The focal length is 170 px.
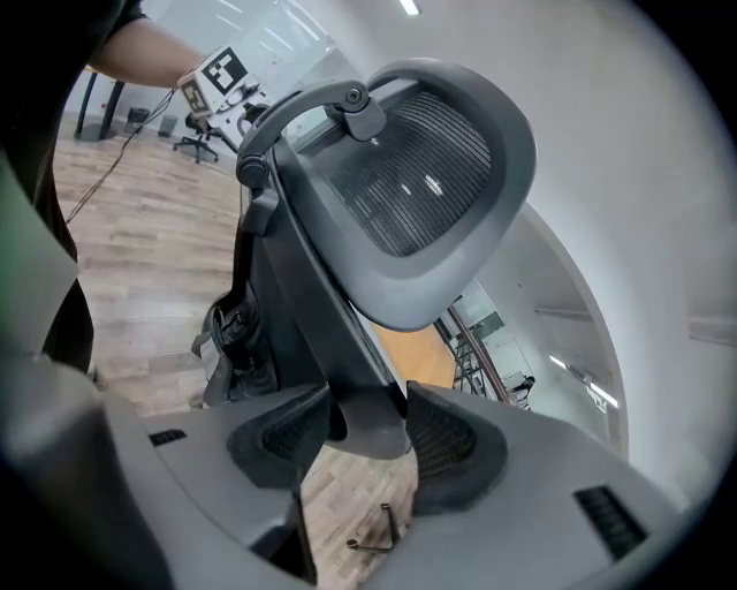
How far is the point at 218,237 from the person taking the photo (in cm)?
119.5

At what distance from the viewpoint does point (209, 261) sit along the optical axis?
3.381ft

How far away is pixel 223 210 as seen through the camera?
1394mm

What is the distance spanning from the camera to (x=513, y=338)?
5498 mm

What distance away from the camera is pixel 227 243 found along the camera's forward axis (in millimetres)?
1257

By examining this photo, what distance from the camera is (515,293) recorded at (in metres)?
4.762

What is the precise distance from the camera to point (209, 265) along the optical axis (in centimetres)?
101.6

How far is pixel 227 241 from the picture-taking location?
1.266 metres
